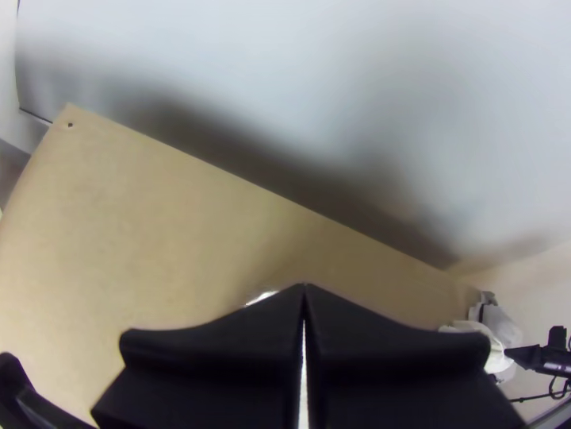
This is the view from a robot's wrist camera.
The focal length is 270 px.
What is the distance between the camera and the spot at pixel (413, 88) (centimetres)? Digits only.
38.3
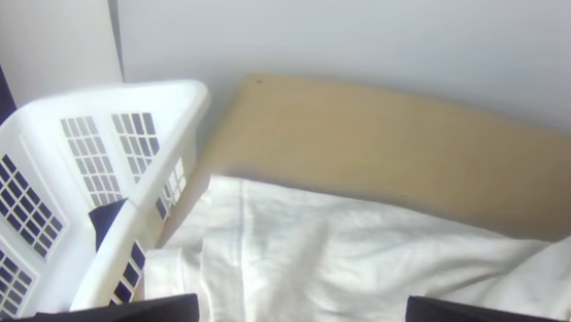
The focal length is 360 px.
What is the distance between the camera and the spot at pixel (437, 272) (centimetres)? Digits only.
24.8
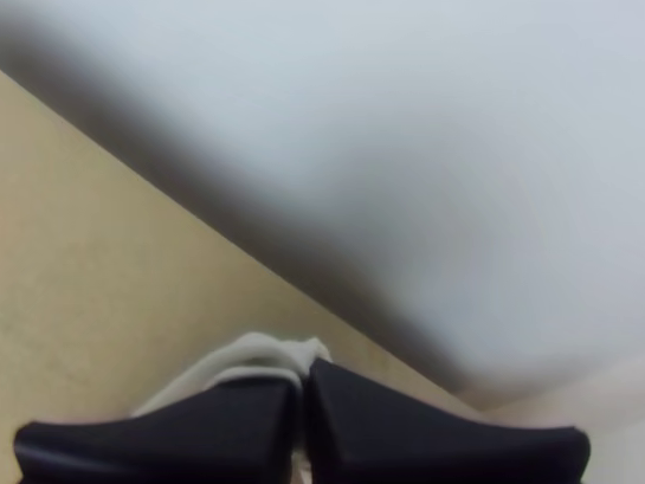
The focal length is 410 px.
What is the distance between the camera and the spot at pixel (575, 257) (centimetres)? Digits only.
57.4
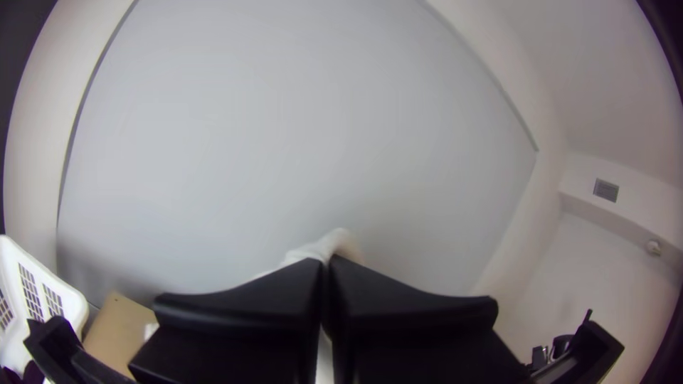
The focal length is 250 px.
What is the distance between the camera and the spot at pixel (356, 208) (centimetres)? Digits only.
74.7
